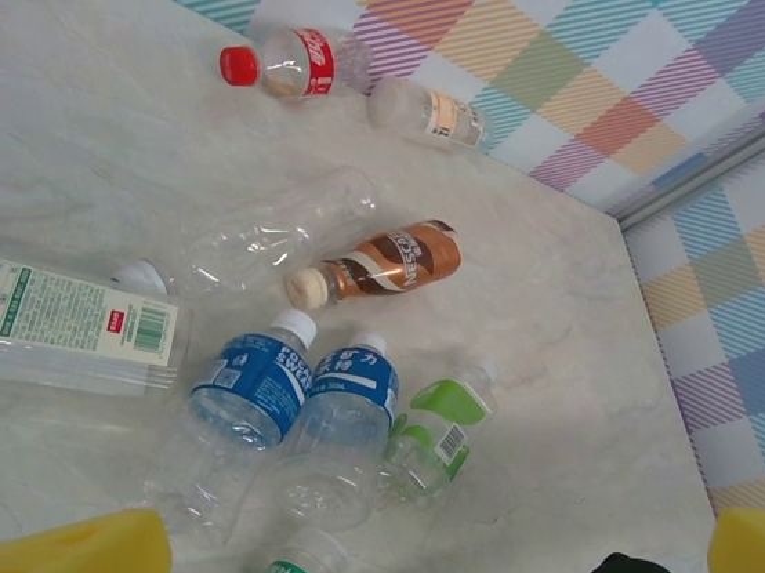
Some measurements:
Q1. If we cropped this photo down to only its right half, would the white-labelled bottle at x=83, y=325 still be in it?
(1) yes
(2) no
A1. 2

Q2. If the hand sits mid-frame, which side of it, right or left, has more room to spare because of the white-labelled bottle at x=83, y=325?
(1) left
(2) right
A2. 2

